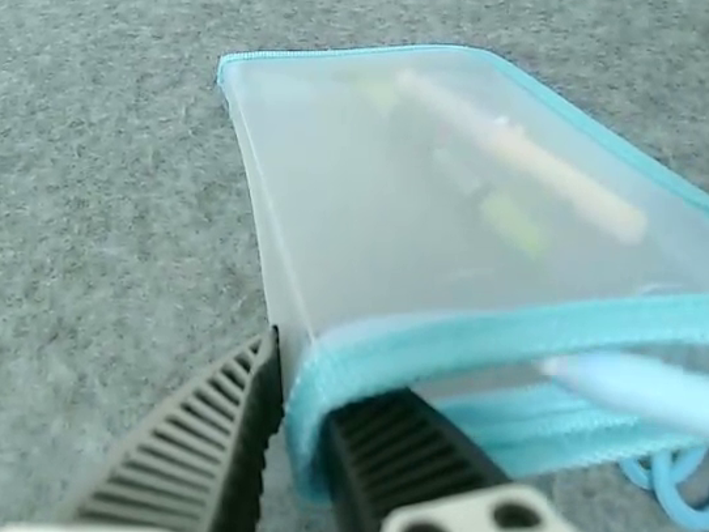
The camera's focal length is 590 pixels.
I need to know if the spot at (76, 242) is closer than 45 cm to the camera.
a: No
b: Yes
b
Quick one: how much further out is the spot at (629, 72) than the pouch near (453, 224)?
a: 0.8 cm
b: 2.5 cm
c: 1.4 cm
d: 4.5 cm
d
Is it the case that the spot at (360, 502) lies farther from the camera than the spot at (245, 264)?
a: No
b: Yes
a
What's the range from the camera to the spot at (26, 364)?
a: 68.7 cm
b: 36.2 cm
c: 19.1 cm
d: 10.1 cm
c
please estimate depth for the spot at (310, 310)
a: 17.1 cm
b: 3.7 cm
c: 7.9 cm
a
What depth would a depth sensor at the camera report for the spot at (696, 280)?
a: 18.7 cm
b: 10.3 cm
a
